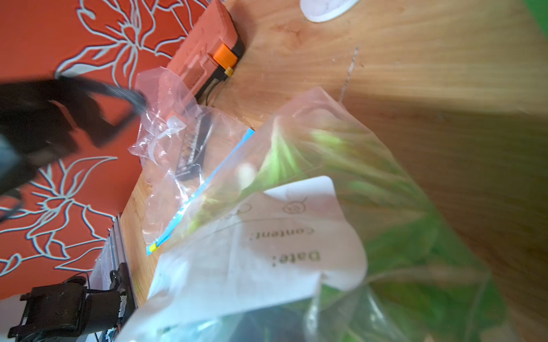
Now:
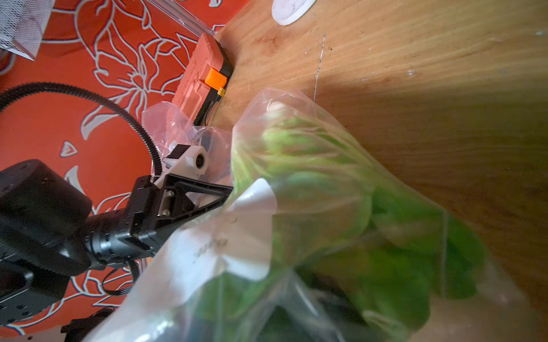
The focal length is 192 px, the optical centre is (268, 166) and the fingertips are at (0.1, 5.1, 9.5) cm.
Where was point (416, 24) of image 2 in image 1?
[454, 70]
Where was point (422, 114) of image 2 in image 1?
[446, 159]
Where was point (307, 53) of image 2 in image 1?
[335, 61]
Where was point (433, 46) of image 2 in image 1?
[467, 97]
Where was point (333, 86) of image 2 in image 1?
[359, 105]
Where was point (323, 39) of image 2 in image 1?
[355, 52]
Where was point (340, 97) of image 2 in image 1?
[366, 118]
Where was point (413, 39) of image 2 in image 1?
[449, 85]
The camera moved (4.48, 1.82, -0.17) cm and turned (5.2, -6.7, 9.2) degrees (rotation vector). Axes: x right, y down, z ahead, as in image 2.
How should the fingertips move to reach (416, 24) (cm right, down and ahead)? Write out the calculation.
Same point in image 1: (454, 70)
Lens distortion: small
Without the rotation = (454, 70) rotated by (-5.2, 6.7, -9.2) degrees = (473, 49)
Shift in x = 473 - 416 = 57 px
Pixels from centre = 473 - 268 = 205 px
Depth = (focal length * move right - pixels from centre * move ahead) / shift = (192 * 4.48 - 205 * (-0.17)) / 57 = (860.16 - (-34.85)) / 57 = 895.01 / 57 = 15.7 cm
Right of the camera: about 12.2 cm
Down from the camera: about -10.9 cm
Offset = (right, down, depth) - fingertips = (12.2, -10.9, 15.7) - (0.1, 5.1, 9.5) = (12.1, -16.0, 6.2) cm
Is that point where the fingertips would close? no
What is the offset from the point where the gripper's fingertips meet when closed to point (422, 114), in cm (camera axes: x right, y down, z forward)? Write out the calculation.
Same point in image 1: (446, 159)
Lens distortion: small
Without the rotation = (446, 159) rotated by (-5.2, 6.7, -9.2) degrees = (489, 143)
Shift in x = 489 - 422 = 67 px
Pixels from centre = 489 - 268 = 221 px
Depth = (focal length * move right - pixels from centre * move ahead) / shift = (192 * 4.48 - 221 * (-0.17)) / 67 = (860.16 - (-37.57)) / 67 = 897.73 / 67 = 13.4 cm
Right of the camera: about 10.8 cm
Down from the camera: about -3.4 cm
Offset = (right, down, depth) - fingertips = (10.8, -3.4, 13.4) - (0.1, 5.1, 9.5) = (10.7, -8.5, 3.9) cm
Is that point where the fingertips would close? no
